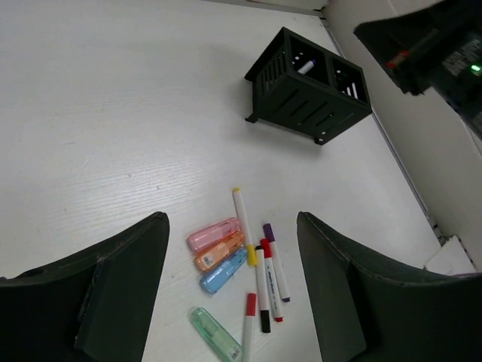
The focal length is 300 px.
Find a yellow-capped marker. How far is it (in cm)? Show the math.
Location: (236, 191)
Endpoints: (236, 187), (253, 265)
Size in pixels = √((253 - 236)² + (265 - 187)²) = 80 px
Actual size ≈ 12.3 cm
Distance from the camera = focal length × actual size / size in pixels = 300 × 12.3 / 80 = 46.1 cm
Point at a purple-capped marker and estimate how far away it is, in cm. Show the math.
Location: (266, 228)
Endpoints: (266, 223), (286, 301)
Size in pixels = √((286 - 266)² + (301 - 223)²) = 81 px
Actual size ≈ 12.2 cm
Distance from the camera = focal length × actual size / size in pixels = 300 × 12.2 / 81 = 45.2 cm
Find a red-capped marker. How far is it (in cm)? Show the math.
Location: (273, 292)
Endpoints: (263, 239), (279, 321)
Size in pixels = √((279 - 263)² + (321 - 239)²) = 84 px
Actual size ≈ 12.1 cm
Distance from the camera = focal length × actual size / size in pixels = 300 × 12.1 / 84 = 43.2 cm
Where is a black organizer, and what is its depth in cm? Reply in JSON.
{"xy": [318, 103], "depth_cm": 49.4}
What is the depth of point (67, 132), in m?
0.38
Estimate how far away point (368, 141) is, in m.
0.72
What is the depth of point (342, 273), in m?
0.08
